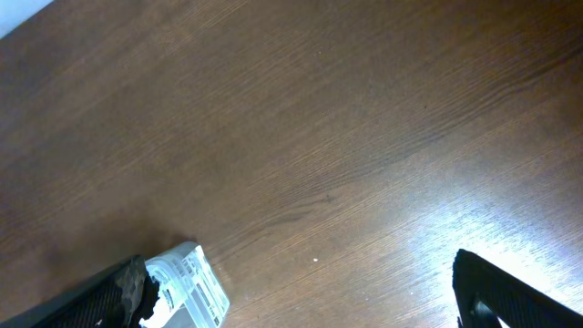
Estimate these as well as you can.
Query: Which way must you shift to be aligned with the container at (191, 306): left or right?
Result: Left
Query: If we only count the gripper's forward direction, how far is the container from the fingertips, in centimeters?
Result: 14.8 centimetres
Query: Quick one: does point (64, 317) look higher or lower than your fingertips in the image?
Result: Lower
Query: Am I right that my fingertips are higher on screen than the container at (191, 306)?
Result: Yes
